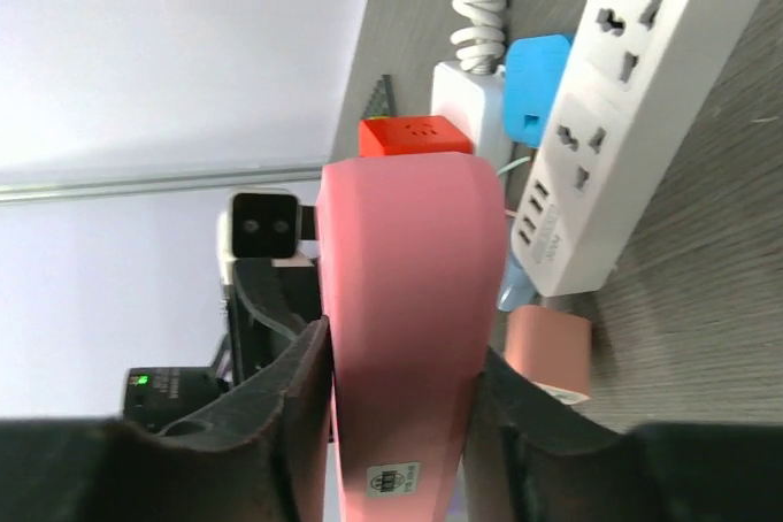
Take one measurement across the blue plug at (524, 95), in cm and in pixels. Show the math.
Physical size ≈ 5.8 cm
Edges: (511, 139), (543, 37)
Size in the image = sqrt((543 - 511)^2 + (139 - 37)^2) = 107 px
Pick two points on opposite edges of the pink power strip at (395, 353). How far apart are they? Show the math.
Physical size ≈ 3.0 cm
Edges: (335, 358), (485, 348)
Size in the image = sqrt((485 - 335)^2 + (358 - 348)^2) = 150 px
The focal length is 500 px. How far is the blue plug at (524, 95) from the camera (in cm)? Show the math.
Distance = focal length * physical size / size in the image = 500 * 5.8 / 107 = 27.1 cm
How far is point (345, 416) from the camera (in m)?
0.11
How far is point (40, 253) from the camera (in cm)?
89.1
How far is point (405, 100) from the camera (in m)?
0.51
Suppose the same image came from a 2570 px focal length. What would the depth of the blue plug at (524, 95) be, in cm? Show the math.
Distance = focal length * physical size / size in the image = 2570 * 5.8 / 107 = 139.3 cm
